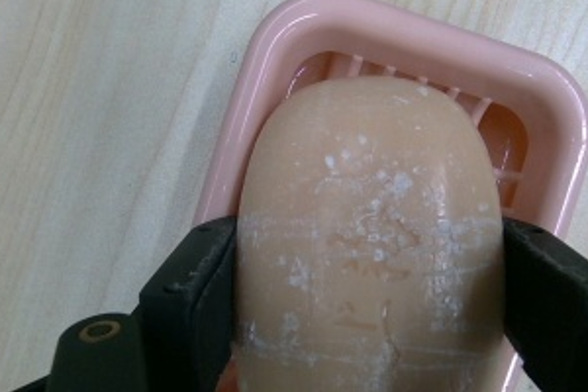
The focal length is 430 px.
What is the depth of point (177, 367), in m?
0.069
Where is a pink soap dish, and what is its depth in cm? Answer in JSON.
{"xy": [332, 36], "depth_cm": 10.5}
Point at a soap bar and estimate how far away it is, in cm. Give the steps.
Location: (369, 283)
Opposite edges: (238, 265), (500, 265)
Size in the image = 500 - 238 = 262 px
True size ≈ 5.1 cm
Depth = focal length × true size / size in the image = 430 × 5.1 / 262 = 8.4 cm
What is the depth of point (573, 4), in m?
0.130
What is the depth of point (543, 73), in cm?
10.2
